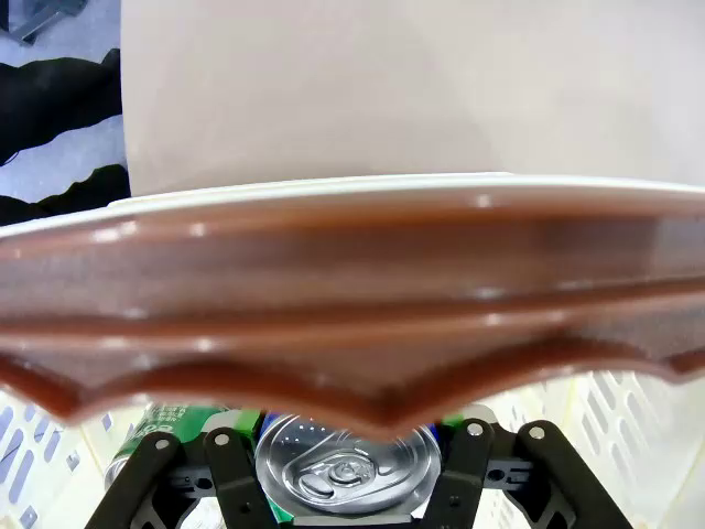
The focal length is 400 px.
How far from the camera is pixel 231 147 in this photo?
0.213 meters

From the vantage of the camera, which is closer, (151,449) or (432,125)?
(151,449)

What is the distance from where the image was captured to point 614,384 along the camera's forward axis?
0.121 m

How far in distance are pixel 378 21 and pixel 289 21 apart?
0.051 meters

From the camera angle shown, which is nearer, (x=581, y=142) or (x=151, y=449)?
(x=151, y=449)

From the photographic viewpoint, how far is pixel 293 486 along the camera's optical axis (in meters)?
0.104

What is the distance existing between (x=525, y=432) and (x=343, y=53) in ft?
0.665

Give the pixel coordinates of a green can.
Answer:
(165,421)

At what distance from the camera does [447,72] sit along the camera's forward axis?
0.667 feet

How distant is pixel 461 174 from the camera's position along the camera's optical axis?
0.219m

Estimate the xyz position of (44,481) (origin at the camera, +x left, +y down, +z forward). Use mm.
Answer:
(135, 92, 120)

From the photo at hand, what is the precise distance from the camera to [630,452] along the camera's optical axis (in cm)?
10.5

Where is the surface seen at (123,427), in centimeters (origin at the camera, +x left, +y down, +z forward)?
(13.4, 9.2, 19.7)

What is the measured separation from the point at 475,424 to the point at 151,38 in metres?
0.259

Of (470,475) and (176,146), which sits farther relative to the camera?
(176,146)

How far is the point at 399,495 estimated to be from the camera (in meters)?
0.104

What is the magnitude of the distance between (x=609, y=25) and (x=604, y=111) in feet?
0.214

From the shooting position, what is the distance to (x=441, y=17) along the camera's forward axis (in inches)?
7.65
